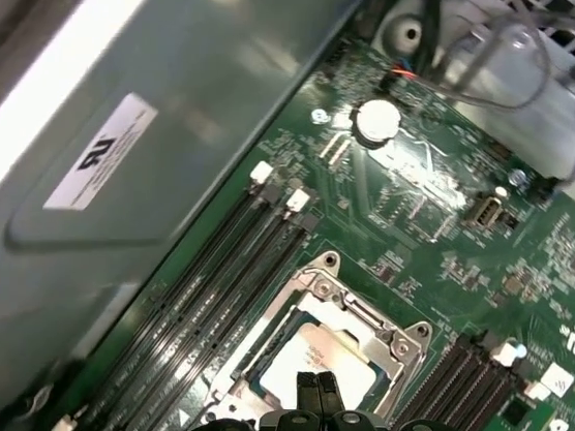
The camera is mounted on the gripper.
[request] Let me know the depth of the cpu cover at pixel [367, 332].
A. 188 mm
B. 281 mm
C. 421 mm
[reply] A
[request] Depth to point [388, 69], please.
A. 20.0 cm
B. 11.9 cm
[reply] A
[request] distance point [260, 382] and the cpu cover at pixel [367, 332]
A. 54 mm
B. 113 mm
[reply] A
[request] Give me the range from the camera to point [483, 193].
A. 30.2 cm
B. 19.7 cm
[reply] B
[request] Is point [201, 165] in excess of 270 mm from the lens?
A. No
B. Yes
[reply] A
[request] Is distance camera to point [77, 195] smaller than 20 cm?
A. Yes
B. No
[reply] A
